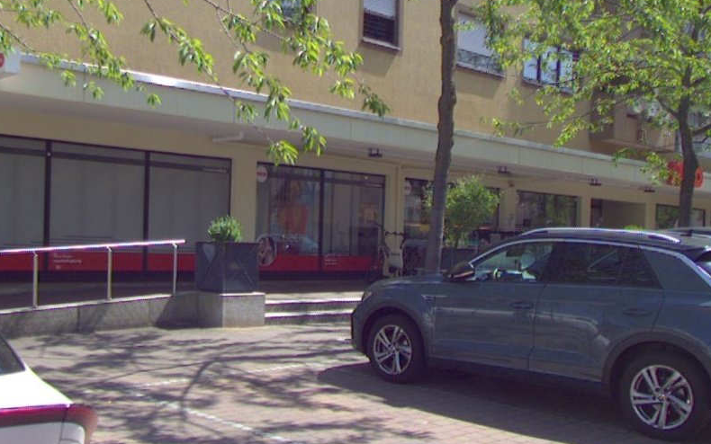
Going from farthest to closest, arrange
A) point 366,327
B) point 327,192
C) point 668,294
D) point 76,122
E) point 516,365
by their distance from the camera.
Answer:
point 327,192
point 76,122
point 366,327
point 516,365
point 668,294

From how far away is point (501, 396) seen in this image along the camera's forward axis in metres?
8.35

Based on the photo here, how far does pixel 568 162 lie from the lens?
21.4m

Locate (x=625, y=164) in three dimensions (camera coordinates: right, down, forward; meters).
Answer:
(6.59, -1.36, 23.38)

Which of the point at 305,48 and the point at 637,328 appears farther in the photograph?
the point at 637,328

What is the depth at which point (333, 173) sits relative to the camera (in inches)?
780

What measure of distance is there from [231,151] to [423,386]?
8.94 m

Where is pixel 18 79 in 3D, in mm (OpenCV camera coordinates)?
(-4367, -1794, 11177)

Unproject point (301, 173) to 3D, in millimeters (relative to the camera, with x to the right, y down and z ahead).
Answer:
(-1169, -1004, 19175)

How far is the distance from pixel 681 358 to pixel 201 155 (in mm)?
10845

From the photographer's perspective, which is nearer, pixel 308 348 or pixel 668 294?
pixel 668 294

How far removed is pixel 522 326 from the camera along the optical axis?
7953 millimetres

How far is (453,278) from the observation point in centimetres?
851

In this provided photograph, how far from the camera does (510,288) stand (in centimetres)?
810

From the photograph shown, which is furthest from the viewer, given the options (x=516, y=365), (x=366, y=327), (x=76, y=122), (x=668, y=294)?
(x=76, y=122)

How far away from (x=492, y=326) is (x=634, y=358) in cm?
121

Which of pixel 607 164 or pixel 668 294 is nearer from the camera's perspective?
pixel 668 294

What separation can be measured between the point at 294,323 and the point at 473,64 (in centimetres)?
1107

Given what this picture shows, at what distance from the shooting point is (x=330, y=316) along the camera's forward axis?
539 inches

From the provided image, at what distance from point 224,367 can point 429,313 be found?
216 cm

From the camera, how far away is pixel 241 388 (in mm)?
7946

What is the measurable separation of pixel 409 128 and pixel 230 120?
14.3 feet

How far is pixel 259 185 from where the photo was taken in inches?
718
